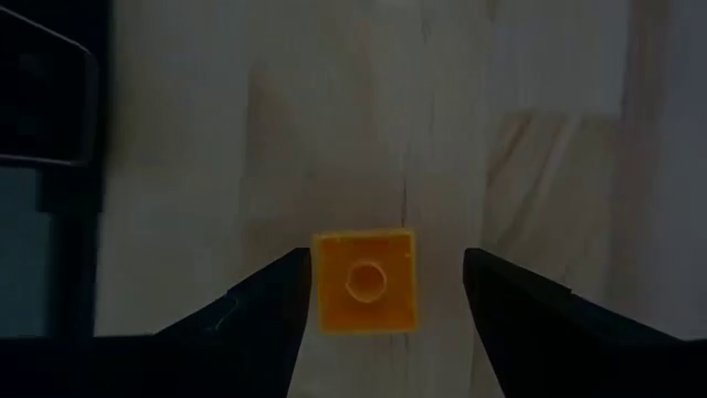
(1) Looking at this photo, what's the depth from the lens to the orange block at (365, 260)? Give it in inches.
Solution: 4.4
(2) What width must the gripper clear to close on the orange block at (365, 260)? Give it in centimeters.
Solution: 3.0
